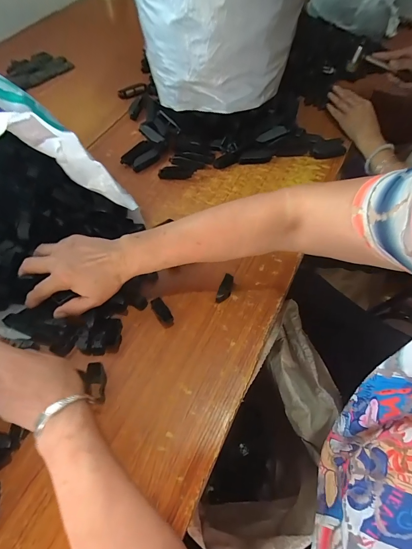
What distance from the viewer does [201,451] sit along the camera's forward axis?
335mm

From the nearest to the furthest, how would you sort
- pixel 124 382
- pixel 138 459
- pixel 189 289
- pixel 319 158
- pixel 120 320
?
pixel 138 459, pixel 124 382, pixel 120 320, pixel 189 289, pixel 319 158

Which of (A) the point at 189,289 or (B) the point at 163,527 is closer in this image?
(B) the point at 163,527

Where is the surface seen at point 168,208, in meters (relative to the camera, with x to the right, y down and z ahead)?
(-0.070, -0.118, 0.574)

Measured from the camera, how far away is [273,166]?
629 millimetres

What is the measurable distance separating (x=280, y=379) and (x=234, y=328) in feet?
0.611

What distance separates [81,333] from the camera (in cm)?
41.0

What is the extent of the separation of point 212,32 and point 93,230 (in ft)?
1.161

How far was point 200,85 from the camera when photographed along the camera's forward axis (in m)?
0.549

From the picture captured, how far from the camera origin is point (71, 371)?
0.344m

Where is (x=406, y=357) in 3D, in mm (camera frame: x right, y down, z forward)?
(178, 76, 246)

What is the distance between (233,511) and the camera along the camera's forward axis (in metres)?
0.463

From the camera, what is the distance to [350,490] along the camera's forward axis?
0.254 metres

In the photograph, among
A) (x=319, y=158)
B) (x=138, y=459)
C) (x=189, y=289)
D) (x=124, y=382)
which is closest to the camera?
(x=138, y=459)

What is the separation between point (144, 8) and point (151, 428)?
0.646 meters

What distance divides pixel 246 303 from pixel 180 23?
44.6cm

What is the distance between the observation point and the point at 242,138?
0.617 meters

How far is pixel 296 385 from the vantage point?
51.8 cm

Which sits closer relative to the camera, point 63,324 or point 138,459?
point 138,459

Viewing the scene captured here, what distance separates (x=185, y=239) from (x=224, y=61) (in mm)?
338

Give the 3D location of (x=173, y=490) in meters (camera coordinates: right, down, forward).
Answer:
(-0.038, 0.252, 0.312)

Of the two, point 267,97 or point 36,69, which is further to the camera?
point 36,69

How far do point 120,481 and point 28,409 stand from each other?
5.04 inches
